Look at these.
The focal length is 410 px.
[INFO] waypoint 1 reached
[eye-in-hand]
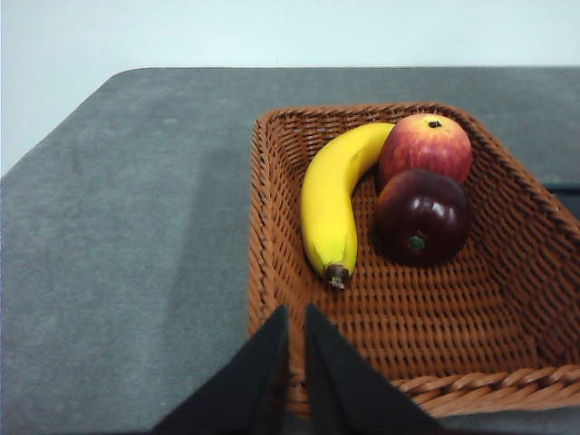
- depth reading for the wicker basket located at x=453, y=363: 228 mm
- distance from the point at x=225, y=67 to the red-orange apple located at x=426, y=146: 483 mm
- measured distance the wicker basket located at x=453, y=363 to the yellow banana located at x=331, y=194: 132 mm
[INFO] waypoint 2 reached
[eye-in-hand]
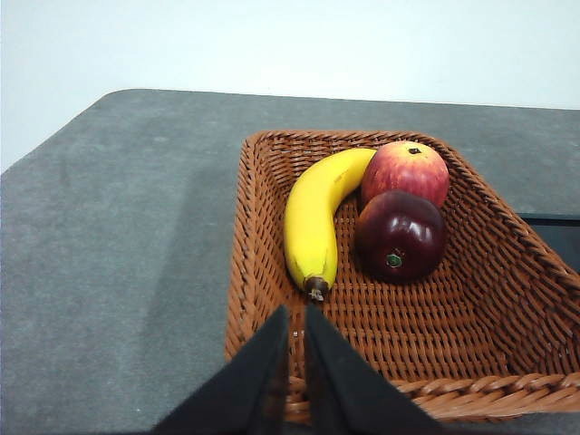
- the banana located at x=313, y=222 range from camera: 289 mm
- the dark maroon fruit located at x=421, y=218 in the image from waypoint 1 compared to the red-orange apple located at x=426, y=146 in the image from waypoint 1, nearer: the dark maroon fruit
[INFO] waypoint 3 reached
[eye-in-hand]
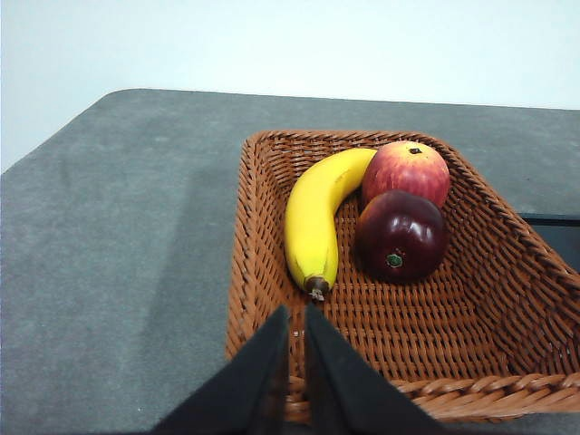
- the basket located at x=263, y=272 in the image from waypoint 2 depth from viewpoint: 243 mm
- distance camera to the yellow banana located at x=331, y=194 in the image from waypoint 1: 291 mm
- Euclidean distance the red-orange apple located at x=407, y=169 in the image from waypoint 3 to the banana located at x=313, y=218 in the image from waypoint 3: 86 mm
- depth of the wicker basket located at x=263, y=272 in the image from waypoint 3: 243 mm
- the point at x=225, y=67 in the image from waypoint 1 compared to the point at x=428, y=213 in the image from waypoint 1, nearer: the point at x=428, y=213 in the image from waypoint 1
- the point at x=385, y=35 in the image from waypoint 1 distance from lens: 659 mm
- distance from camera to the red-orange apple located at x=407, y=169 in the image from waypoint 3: 318 mm
